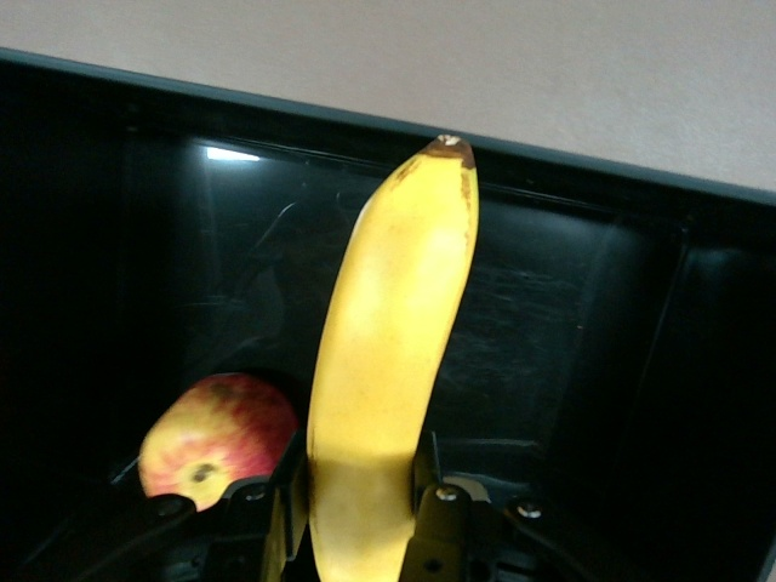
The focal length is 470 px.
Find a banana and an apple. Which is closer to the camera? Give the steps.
Banana: pixel (403, 275), depth ≈ 12.1 cm
Apple: pixel (224, 433), depth ≈ 20.7 cm
Depths: 12.1 < 20.7
Closer: banana
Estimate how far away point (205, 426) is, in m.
0.21
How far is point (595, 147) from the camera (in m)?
0.24
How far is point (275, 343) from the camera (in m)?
0.26
